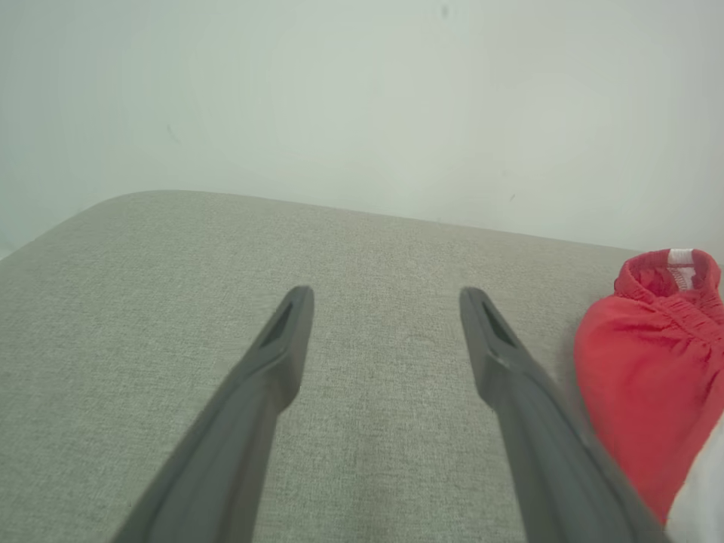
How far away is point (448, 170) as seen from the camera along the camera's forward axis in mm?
607

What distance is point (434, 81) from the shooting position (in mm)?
539

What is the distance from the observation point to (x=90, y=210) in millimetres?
417

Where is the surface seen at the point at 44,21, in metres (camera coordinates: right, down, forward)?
(-0.465, -0.367, 0.507)

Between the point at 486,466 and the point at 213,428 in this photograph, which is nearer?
the point at 213,428

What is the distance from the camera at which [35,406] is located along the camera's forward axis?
197mm

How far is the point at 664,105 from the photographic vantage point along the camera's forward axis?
0.54 meters

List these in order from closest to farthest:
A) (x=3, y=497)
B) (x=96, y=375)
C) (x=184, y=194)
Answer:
(x=3, y=497), (x=96, y=375), (x=184, y=194)

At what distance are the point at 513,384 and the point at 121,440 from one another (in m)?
0.20

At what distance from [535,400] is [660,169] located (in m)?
0.74

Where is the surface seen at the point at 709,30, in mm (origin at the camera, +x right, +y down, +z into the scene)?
(514, -357, 490)

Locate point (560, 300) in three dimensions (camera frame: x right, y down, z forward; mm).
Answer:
(176, 26, 321)

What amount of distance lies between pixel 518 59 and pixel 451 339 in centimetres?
47.5

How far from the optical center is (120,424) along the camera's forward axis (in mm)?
194

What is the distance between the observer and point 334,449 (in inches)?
7.62

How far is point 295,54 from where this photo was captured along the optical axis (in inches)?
20.70

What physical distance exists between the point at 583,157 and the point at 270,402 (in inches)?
26.61

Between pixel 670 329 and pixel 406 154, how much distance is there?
45.6 cm

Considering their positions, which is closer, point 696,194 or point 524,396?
point 524,396

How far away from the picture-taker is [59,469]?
174mm

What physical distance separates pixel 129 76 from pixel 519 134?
0.61 meters

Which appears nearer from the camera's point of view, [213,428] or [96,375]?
[213,428]

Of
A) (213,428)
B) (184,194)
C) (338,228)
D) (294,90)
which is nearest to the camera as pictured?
(213,428)
